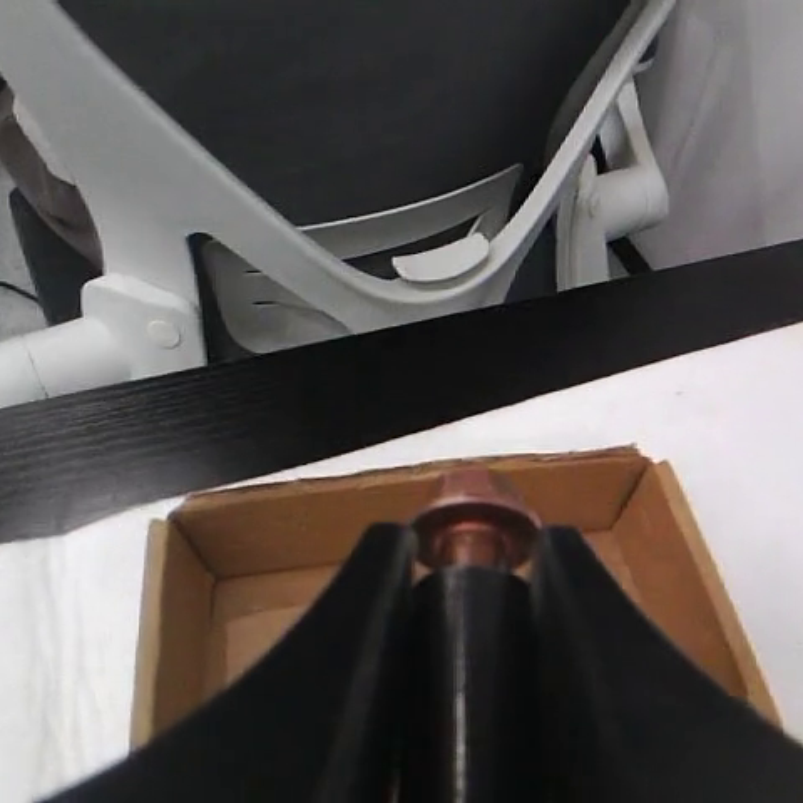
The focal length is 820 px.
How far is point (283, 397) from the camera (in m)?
0.315
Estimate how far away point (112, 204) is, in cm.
46.3
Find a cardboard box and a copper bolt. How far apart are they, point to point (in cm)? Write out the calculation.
Cardboard box: at (240, 559), depth ≈ 25.3 cm
Copper bolt: at (479, 522), depth ≈ 11.4 cm
Difference across the image ≈ 8.0 cm
Depth difference = 25.3 − 11.4 = 13.9 cm
Total distance = √(difference across the image² + depth difference²) = √(8.0² + 13.9²) = 16.0 cm
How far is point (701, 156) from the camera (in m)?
1.054
